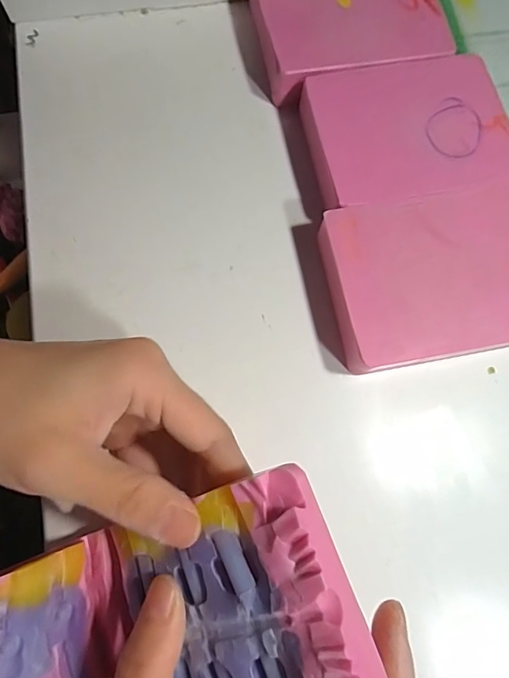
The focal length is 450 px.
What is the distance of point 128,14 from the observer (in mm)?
272

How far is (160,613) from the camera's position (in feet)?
0.50

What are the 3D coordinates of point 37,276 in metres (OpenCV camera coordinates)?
(-0.110, -0.032, 0.228)

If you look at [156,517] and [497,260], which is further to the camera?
[497,260]

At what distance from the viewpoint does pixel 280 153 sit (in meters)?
0.26

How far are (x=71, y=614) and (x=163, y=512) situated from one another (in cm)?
6.2

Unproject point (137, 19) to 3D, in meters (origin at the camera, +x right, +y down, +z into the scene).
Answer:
(-0.072, -0.196, 0.274)

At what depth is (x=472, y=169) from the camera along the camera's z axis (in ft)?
0.75

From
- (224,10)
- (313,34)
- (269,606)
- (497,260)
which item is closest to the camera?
(269,606)

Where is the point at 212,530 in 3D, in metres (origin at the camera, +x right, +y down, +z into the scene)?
(-0.014, 0.064, 0.152)

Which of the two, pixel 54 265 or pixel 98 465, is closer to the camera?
pixel 98 465

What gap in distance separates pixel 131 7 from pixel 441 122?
19.5cm

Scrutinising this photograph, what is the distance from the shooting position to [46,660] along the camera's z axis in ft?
0.51

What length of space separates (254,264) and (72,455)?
5.24 inches

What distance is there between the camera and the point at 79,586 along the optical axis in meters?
0.17

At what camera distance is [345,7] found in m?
0.25

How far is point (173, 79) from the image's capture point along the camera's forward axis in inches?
10.27

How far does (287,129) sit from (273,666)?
25.3 centimetres

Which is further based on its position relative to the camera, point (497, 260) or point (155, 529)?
point (497, 260)

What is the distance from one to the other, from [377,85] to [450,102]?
0.129 ft

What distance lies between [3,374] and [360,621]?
138 mm

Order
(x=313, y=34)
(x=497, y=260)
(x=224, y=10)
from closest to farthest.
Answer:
(x=497, y=260)
(x=313, y=34)
(x=224, y=10)

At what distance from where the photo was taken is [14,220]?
0.32 metres
